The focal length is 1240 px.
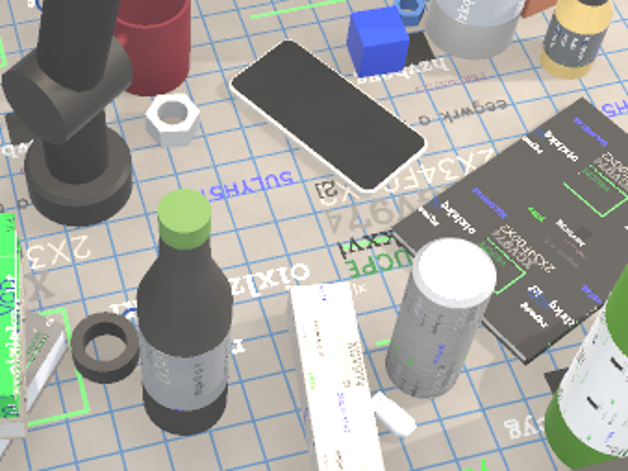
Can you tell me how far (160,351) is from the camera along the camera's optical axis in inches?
30.21

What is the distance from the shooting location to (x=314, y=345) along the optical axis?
869 millimetres

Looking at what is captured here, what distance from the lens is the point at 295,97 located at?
103.2 cm

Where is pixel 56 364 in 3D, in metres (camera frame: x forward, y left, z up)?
(0.882, 0.186, -0.093)

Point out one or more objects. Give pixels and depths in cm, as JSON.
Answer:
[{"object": "can", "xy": [439, 316], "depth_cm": 79.7}, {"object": "bottle", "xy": [578, 25], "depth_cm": 102.5}, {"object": "box", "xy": [336, 407], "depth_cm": 84.3}]

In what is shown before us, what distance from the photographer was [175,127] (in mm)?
989

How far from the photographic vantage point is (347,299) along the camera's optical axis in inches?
35.13

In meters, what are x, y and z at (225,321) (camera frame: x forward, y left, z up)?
(0.758, 0.055, -0.053)

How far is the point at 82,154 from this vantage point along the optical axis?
904mm

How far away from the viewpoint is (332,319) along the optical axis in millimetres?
882

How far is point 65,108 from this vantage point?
2.739 feet
